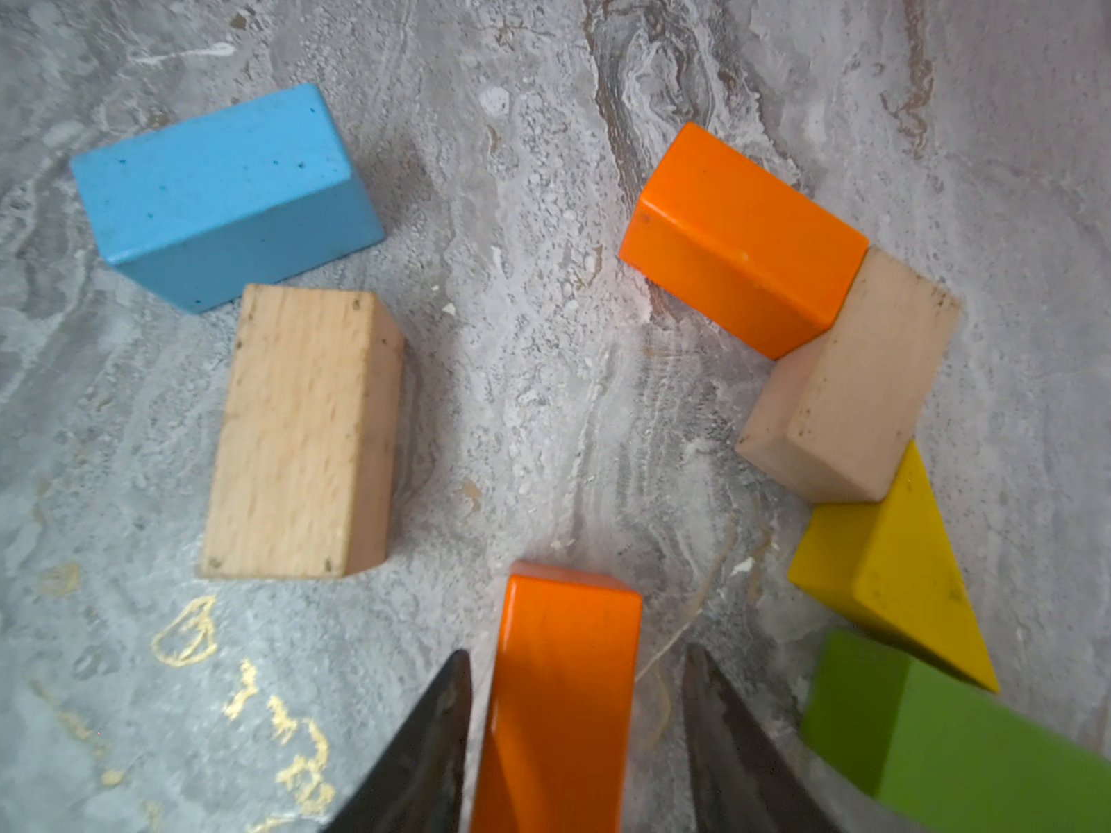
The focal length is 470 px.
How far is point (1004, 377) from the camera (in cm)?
15.7
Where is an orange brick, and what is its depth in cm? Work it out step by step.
Location: (563, 691)
Opposite edges: (489, 695), (631, 715)
Size in the image = √((631 − 489)² + (715 − 695)²) = 143 px
Actual size ≈ 2.6 cm
Depth = focal length × actual size / size in the image = 470 × 2.6 / 143 = 8.5 cm
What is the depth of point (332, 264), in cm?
13.7
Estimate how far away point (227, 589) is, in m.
0.118
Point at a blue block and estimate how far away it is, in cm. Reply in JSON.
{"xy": [226, 196], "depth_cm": 10.8}
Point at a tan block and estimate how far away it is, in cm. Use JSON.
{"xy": [303, 432], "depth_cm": 10.0}
